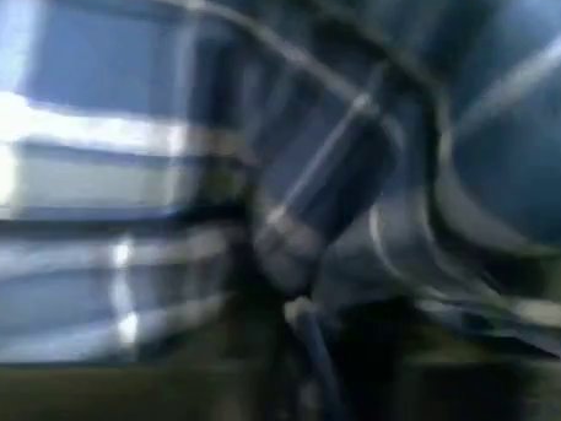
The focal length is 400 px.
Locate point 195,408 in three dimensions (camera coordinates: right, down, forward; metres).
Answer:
(-0.007, 0.017, 0.034)

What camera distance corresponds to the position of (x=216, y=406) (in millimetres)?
36

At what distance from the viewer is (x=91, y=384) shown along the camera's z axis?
0.033 metres

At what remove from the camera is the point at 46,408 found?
0.034 meters

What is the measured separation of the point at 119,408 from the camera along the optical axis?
0.034 m

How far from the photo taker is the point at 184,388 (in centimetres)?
3.3

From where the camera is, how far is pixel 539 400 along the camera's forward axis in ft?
0.121

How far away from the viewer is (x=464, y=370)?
0.054m

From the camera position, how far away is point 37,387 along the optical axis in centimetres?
3.3

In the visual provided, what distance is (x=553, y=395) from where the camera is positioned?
3.6 cm
